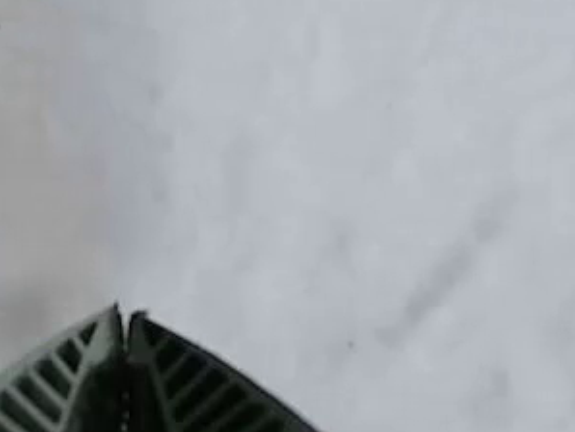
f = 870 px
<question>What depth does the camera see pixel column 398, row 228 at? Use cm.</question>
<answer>14.0 cm.</answer>
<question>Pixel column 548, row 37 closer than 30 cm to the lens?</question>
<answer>Yes.</answer>
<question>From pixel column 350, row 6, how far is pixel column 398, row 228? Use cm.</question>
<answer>3.5 cm.</answer>
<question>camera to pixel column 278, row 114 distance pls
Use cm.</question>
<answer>13.5 cm.</answer>
